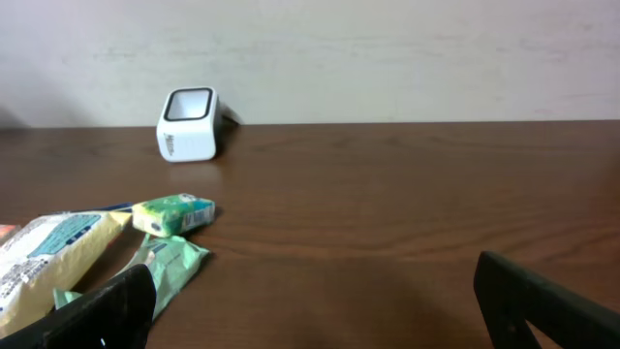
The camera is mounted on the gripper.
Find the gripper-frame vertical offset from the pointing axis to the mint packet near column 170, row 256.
down by 11.7cm

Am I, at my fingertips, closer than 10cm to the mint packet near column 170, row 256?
no

